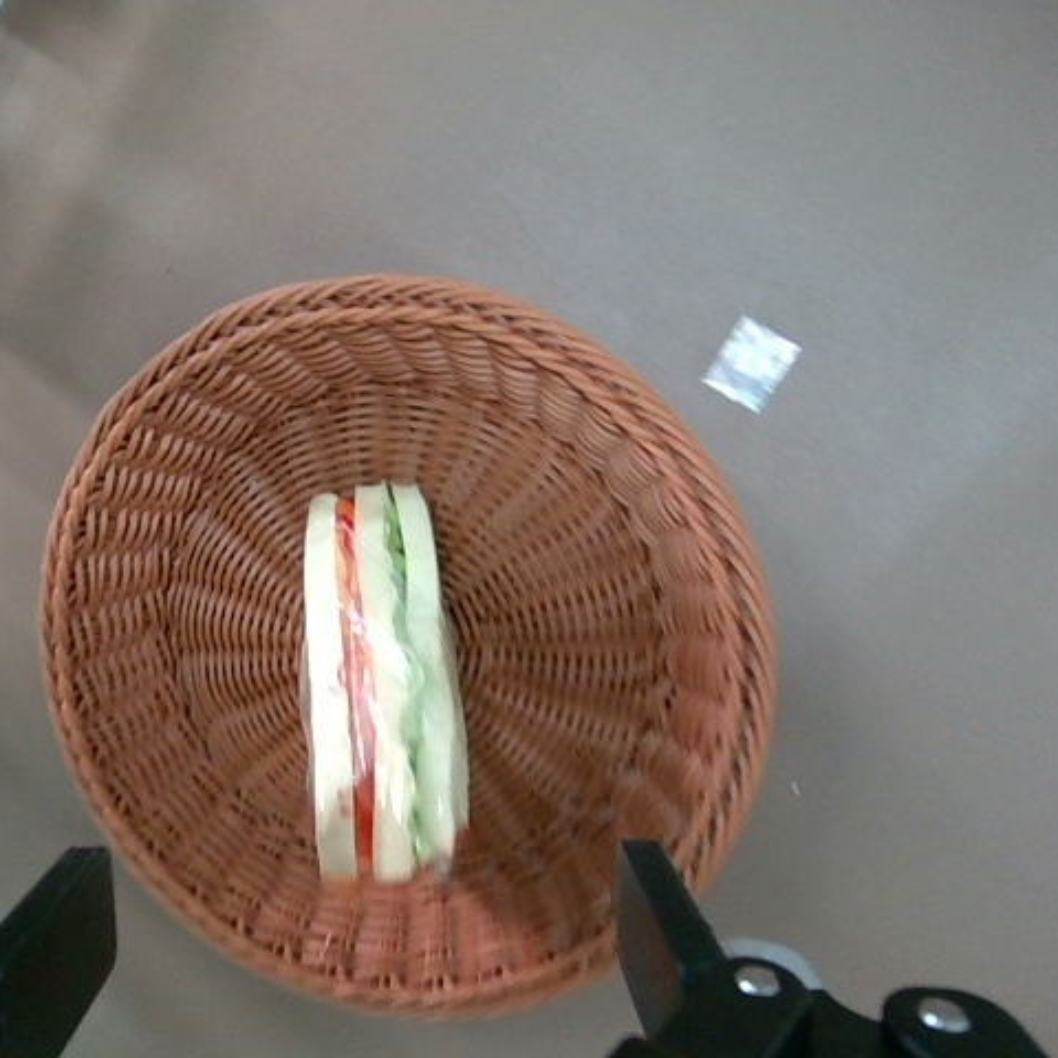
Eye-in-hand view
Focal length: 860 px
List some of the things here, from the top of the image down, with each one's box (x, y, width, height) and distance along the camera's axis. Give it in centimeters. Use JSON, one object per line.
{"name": "brown wicker basket", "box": [42, 276, 732, 740], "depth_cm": 35.4}
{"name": "wrapped sandwich", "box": [302, 485, 165, 397], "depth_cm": 28.7}

